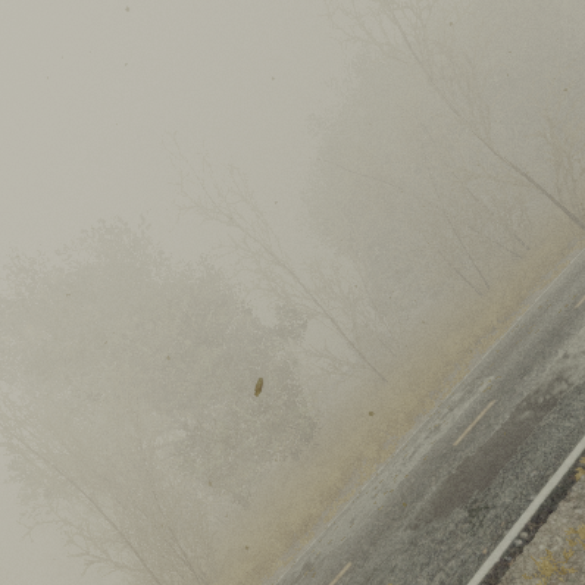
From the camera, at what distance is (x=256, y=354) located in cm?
2491

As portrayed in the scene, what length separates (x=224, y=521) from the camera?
26823mm

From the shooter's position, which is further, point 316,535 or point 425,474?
point 316,535

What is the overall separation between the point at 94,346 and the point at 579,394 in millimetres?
18795

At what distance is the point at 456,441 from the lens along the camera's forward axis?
10.7 m

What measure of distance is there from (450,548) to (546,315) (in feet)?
28.7

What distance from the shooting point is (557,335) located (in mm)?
11622

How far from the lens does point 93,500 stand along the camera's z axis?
51.5 ft

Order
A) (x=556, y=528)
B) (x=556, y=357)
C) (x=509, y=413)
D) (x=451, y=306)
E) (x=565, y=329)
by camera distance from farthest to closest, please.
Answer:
(x=451, y=306)
(x=565, y=329)
(x=556, y=357)
(x=509, y=413)
(x=556, y=528)

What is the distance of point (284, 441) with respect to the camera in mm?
24005

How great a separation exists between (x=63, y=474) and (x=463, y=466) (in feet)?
44.6

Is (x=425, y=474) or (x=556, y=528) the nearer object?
(x=556, y=528)

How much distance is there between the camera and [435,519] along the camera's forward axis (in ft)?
27.2

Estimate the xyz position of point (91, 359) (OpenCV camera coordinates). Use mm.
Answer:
(-9202, 3144, 20796)

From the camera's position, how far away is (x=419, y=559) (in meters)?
7.56

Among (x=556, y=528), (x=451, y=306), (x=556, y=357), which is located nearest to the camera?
(x=556, y=528)

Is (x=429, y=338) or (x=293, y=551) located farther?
(x=429, y=338)

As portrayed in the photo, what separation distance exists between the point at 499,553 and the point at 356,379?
3082 centimetres
